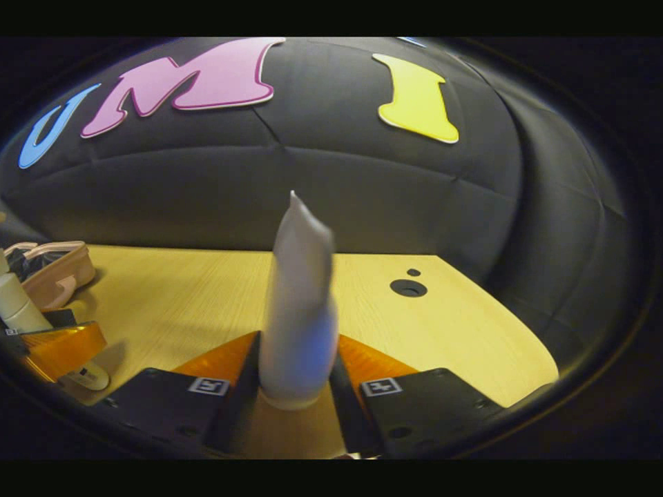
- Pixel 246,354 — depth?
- 9.7 centimeters.
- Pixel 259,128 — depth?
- 25.0 centimeters.
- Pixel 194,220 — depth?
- 32.4 centimeters.
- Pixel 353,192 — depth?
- 35.1 centimeters.
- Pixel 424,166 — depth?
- 33.5 centimeters.
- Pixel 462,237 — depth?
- 46.2 centimeters.
